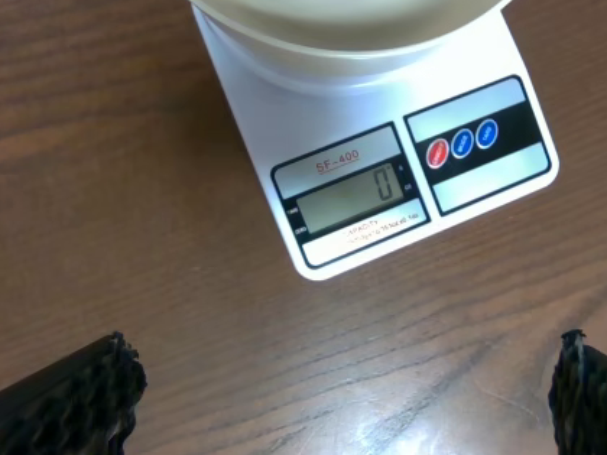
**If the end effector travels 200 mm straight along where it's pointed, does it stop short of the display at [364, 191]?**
no

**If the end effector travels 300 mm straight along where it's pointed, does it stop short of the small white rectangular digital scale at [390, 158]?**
no

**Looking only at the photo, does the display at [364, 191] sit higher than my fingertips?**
yes

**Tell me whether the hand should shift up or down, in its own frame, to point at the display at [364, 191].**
down

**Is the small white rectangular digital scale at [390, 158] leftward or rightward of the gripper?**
right

